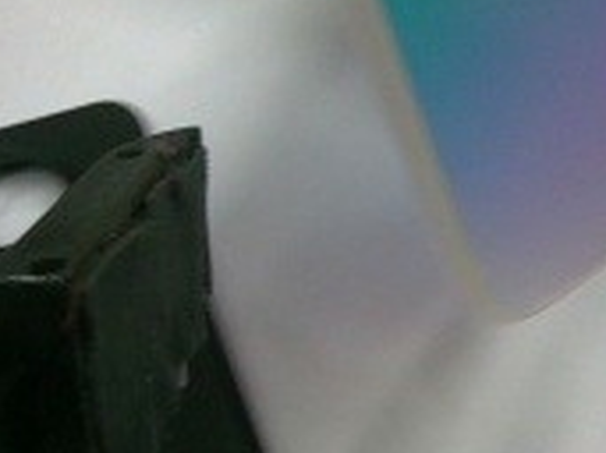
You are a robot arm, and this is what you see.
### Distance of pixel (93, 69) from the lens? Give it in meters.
0.270 m

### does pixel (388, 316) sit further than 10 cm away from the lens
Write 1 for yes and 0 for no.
1

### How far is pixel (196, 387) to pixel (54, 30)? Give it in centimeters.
15.3 cm

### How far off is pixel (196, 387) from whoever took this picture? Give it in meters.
0.197 m

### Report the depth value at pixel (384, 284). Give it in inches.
8.7 in

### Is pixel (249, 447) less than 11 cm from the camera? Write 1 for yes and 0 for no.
0

